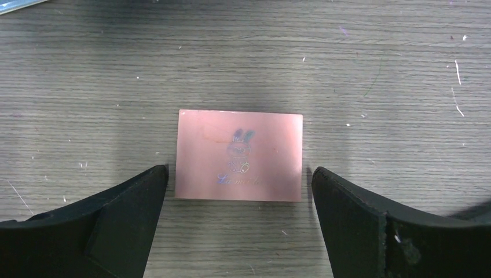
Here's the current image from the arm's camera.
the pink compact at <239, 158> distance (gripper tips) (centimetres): 0.8
